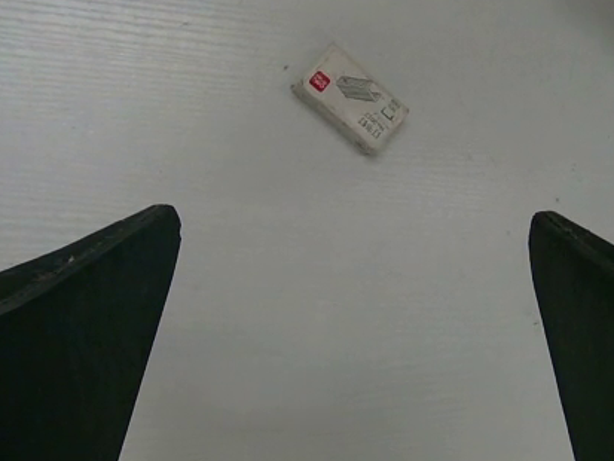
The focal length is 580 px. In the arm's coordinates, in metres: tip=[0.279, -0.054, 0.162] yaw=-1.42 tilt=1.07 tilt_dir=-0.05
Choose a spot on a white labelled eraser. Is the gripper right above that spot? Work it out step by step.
White labelled eraser: at (351, 98)
Where the gripper would land: (255, 230)
Gap right in the image ≈ 0.042 m
Gap up in the image ≈ 0.066 m
Image right, in the arm's axes = (cos(yaw), sin(yaw)) = (cos(-1.42), sin(-1.42)) = (0.150, -0.989)
Image up, in the arm's axes = (-sin(yaw), cos(yaw)) = (0.989, 0.150)
Move = gap right × image right + gap up × image up = 0.042 × (0.150, -0.989) + 0.066 × (0.989, 0.150) = (0.072, -0.032) m
Goal = tip + move = (0.279, -0.054) + (0.072, -0.032) = (0.351, -0.086) m
Length of the move = √(0.072² + (-0.032)²) = 0.079 m
Lined up (within 0.02 m)? 0.079 ≥ 0.02, so no
